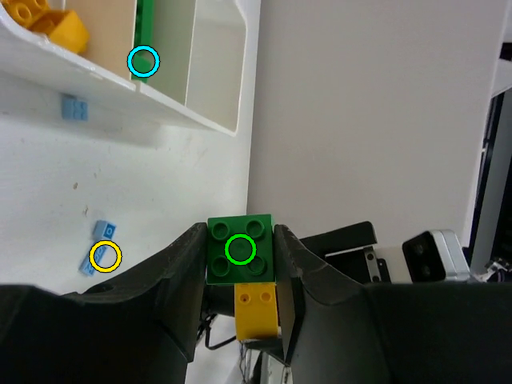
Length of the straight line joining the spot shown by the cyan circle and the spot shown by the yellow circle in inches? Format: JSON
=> {"answer_in": 7.6}
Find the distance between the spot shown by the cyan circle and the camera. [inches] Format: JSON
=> {"answer_in": 9.5}
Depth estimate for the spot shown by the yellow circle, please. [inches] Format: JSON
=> {"answer_in": 12.4}
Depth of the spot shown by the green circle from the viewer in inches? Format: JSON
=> {"answer_in": 6.0}
